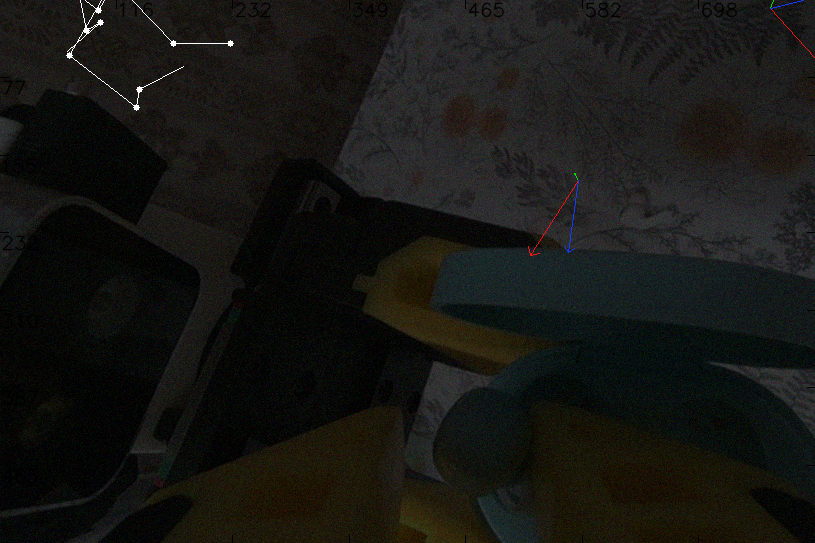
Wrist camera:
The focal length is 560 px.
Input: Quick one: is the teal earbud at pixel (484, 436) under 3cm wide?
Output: Yes
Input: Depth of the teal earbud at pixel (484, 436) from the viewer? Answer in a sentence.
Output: The z-distance from the camera to the teal earbud at pixel (484, 436) is 8cm.
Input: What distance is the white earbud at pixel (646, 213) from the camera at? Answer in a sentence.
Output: The white earbud at pixel (646, 213) lies at roughly 36cm from the camera.
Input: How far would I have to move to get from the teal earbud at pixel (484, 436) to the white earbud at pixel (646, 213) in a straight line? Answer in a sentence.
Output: The distance from the teal earbud at pixel (484, 436) to the white earbud at pixel (646, 213) is 30cm.
